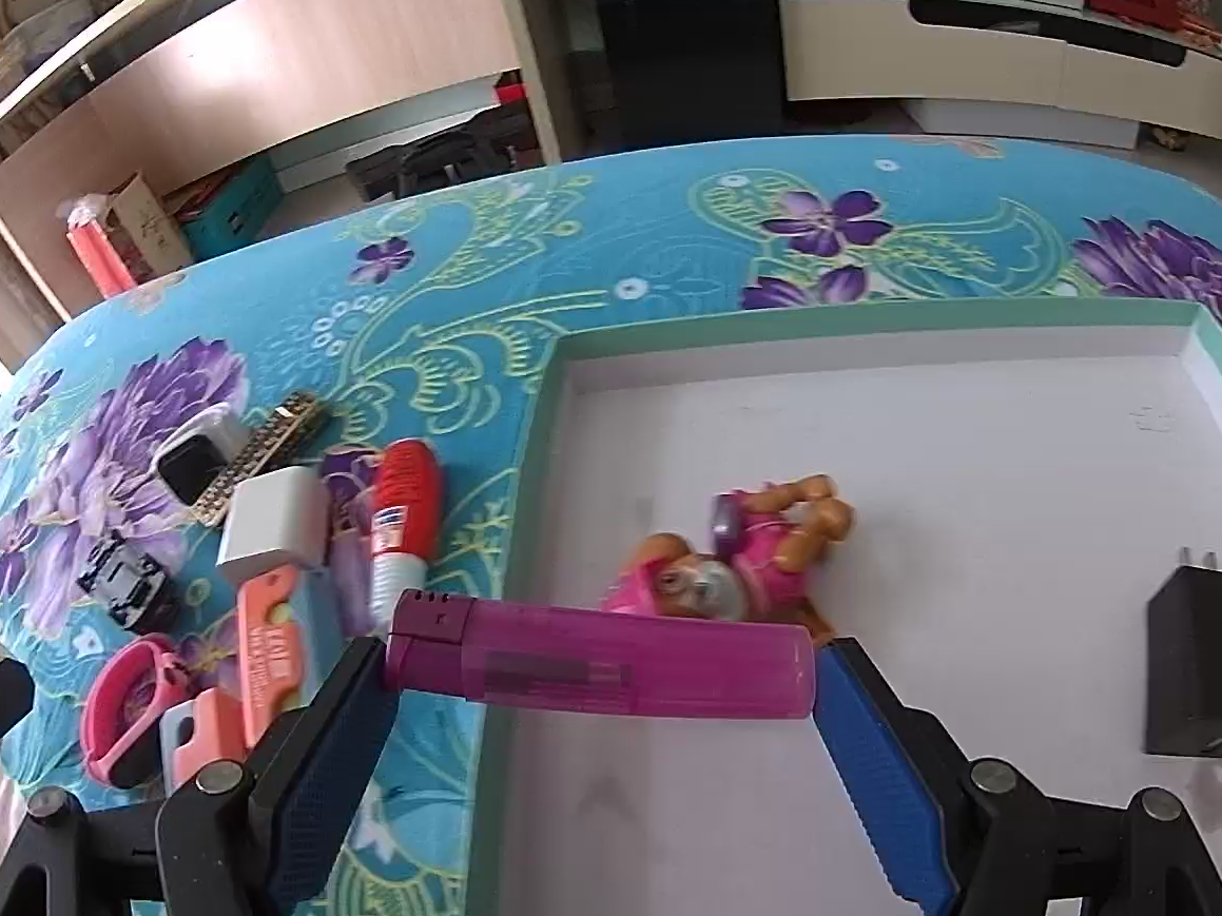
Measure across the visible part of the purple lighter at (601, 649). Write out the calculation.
Physical size ≈ 1.9 cm
Endpoints: (596, 713), (605, 612)
Apparent size = √((605 - 596)² + (713 - 612)²) = 101 px
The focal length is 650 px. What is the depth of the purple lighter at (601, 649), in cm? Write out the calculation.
Distance = focal length · physical size / apparent size = 650 · 1.9 / 101 = 12.2 cm
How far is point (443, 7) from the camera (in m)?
1.06
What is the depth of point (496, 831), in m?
0.15
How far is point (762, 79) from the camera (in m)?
1.04
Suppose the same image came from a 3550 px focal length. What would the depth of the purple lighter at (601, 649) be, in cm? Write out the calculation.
Distance = focal length · physical size / apparent size = 3550 · 1.9 / 101 = 66.8 cm
